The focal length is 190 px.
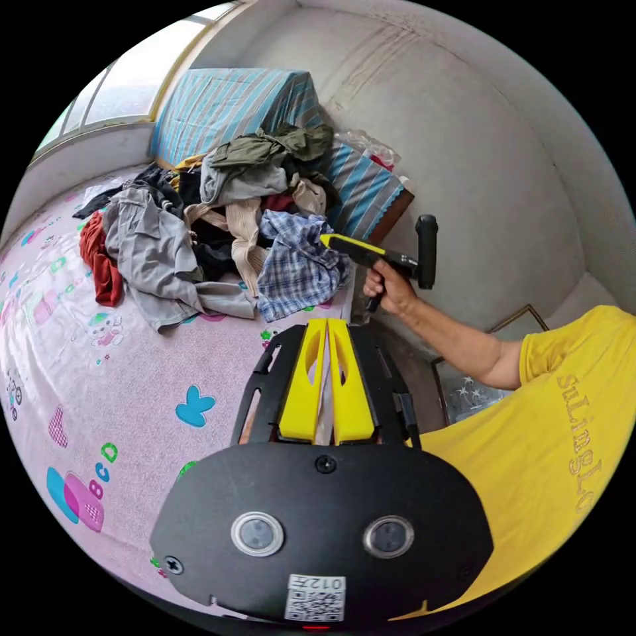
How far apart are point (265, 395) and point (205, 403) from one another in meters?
0.387

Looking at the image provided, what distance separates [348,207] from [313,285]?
654mm

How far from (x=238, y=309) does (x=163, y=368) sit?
0.868ft

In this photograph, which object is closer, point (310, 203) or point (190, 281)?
point (190, 281)

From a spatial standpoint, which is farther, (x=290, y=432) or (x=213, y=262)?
(x=213, y=262)

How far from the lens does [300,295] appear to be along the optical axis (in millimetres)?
685

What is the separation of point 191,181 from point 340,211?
0.834m

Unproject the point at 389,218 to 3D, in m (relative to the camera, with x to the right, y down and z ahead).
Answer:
(0.425, -0.655, 0.996)

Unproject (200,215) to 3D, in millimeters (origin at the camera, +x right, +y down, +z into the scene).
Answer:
(-488, -442, 587)

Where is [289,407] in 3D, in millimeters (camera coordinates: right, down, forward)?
(-13, 33, 71)

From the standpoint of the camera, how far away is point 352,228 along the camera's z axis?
106.7cm

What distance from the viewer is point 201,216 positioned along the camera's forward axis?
23.34 inches

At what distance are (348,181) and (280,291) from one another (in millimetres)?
837

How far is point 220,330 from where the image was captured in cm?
47.7

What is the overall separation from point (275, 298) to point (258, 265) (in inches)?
5.51

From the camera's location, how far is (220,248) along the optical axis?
0.613 m

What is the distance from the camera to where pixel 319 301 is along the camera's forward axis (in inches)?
28.10

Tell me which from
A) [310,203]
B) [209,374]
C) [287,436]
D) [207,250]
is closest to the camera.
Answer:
[287,436]

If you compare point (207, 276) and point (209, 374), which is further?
point (207, 276)

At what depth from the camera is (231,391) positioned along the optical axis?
395 mm

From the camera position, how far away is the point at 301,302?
675 millimetres

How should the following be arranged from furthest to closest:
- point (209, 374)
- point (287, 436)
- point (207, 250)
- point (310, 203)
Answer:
1. point (310, 203)
2. point (207, 250)
3. point (209, 374)
4. point (287, 436)

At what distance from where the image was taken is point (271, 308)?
58.9 cm
